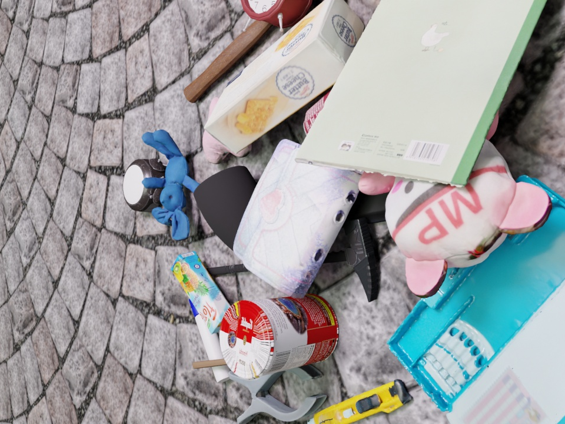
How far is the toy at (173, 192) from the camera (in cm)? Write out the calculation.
Opposite edges: (153, 131), (187, 237)
True size across the view ≈ 17.6 cm
Size in pixels = sqrt((187 - 153)^2 + (237 - 131)^2) = 111 px
Focal length ≈ 540 px
Distance from the camera = focal length * true size / size in pixels = 540 * 17.6 / 111 = 85.6 cm
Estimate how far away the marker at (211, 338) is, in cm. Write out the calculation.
Opposite edges: (193, 304), (216, 382)
True size across the view ≈ 12.0 cm
Size in pixels = sqrt((216 - 193)^2 + (382 - 304)^2) = 81 px
Distance from the camera = focal length * true size / size in pixels = 540 * 12.0 / 81 = 80.0 cm
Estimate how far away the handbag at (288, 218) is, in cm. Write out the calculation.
Opposite edges: (337, 168), (276, 289)
True size across the view ≈ 15.8 cm
Size in pixels = sqrt((337 - 276)^2 + (289 - 168)^2) = 136 px
Distance from the camera = focal length * true size / size in pixels = 540 * 15.8 / 136 = 62.7 cm
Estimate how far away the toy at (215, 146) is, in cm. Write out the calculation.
Opposite edges: (211, 99), (248, 152)
True size across the view ≈ 9.3 cm
Size in pixels = sqrt((248 - 211)^2 + (152 - 99)^2) = 65 px
Distance from the camera = focal length * true size / size in pixels = 540 * 9.3 / 65 = 77.3 cm
